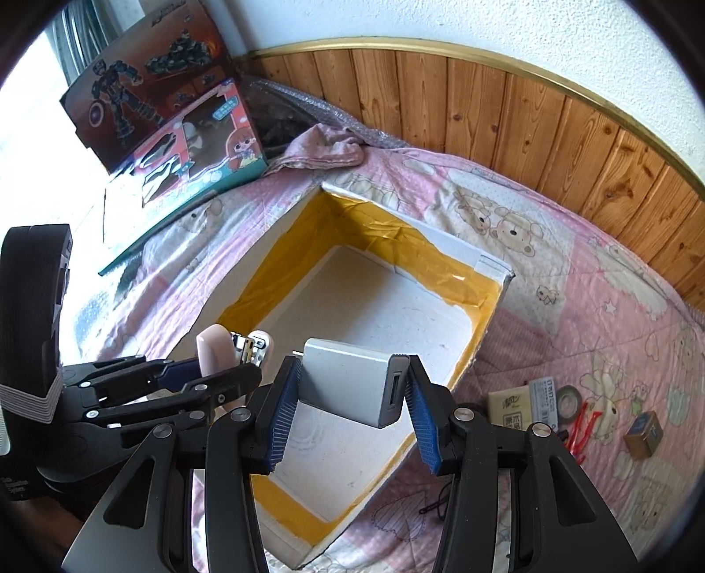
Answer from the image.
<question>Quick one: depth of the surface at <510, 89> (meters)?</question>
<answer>~0.257 m</answer>
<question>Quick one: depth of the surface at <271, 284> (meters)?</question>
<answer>~0.319 m</answer>
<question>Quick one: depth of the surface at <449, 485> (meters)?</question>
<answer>~0.226 m</answer>
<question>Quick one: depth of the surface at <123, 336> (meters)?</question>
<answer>~0.383 m</answer>
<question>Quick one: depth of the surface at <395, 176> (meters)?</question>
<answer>~0.446 m</answer>
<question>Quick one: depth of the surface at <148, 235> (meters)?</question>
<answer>~0.440 m</answer>
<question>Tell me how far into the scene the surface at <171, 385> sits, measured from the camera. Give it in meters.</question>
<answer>~0.137 m</answer>
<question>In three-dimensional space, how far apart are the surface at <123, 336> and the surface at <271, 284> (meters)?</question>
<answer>~0.358 m</answer>
